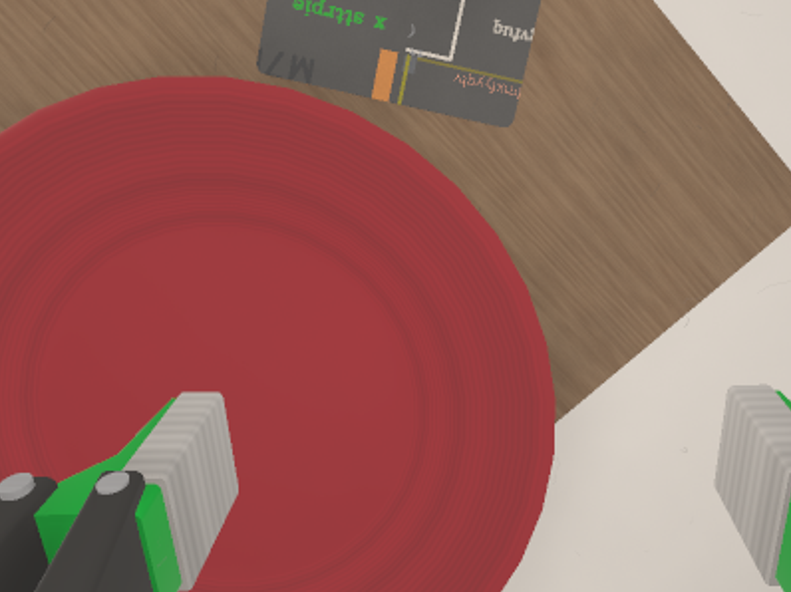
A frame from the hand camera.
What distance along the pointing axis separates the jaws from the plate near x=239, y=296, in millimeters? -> 88 mm
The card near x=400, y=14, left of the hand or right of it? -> Left
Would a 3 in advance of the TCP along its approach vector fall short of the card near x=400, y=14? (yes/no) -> Yes
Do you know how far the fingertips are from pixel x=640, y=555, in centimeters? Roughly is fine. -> 15 cm
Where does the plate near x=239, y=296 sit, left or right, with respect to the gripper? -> Left
